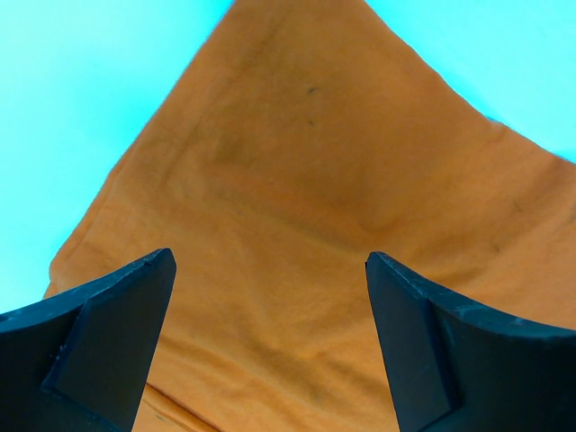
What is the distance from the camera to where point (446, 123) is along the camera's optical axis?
0.488 feet

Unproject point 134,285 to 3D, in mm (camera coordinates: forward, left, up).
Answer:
(113, 47, -21)

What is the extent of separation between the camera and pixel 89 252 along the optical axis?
21.0cm

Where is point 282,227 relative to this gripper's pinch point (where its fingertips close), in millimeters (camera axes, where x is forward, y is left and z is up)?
(30, -6, 13)

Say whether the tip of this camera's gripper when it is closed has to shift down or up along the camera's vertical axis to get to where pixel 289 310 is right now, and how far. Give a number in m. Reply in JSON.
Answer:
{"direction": "down", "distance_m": 0.033}

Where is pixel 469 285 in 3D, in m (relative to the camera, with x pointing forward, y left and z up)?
(0.169, -0.091, -0.032)

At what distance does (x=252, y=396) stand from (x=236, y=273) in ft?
0.28

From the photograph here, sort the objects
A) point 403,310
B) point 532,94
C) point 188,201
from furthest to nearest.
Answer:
point 188,201 > point 532,94 > point 403,310

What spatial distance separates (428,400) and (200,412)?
192 mm

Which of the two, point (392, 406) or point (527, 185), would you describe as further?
point (392, 406)

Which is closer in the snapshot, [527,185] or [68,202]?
[527,185]

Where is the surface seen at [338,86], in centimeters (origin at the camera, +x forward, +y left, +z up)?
(15.2, -2.5, 5.7)

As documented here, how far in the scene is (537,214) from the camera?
15.3cm

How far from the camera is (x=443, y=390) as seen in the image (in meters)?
0.08

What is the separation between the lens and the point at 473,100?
144mm

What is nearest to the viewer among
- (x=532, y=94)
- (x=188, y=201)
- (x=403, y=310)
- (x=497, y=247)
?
(x=403, y=310)

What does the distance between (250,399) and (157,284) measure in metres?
0.13

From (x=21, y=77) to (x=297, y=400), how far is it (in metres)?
0.24

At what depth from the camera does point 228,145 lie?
0.17 m

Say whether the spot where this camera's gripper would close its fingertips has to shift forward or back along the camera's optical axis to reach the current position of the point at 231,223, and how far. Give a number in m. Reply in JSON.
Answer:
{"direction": "forward", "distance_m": 0.035}

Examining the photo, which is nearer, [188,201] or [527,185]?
[527,185]

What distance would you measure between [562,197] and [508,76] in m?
0.06

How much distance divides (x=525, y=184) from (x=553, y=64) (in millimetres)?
47

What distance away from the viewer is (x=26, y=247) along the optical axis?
22.0 cm

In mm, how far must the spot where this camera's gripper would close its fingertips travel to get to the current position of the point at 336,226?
42

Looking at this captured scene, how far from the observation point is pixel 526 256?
0.522 ft

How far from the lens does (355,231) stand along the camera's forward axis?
172 millimetres
